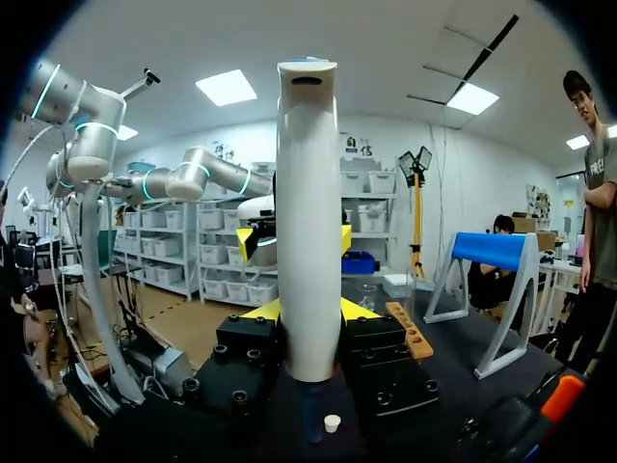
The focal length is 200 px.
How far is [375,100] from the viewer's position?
217.8 cm

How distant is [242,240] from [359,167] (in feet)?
8.568

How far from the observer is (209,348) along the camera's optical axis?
4.343 ft

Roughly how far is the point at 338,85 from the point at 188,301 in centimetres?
329.0

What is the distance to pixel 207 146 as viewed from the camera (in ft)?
9.273

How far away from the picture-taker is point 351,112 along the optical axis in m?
2.542

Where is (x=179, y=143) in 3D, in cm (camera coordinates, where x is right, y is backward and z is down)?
(-240.1, -288.1, -150.0)

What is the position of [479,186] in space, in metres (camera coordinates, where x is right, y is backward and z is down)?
(2.688, -2.421, -0.640)

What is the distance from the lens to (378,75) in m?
1.663

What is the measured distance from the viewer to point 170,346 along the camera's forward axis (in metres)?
0.796

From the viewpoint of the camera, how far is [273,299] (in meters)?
2.245

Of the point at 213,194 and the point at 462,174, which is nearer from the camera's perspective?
the point at 213,194

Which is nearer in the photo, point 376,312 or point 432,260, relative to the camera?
point 376,312

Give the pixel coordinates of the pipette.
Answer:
[308,222]

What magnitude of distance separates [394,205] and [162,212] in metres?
3.386

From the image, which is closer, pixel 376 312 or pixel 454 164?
pixel 376 312

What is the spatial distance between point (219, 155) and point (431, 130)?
3.311 meters

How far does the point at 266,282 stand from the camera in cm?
234.3
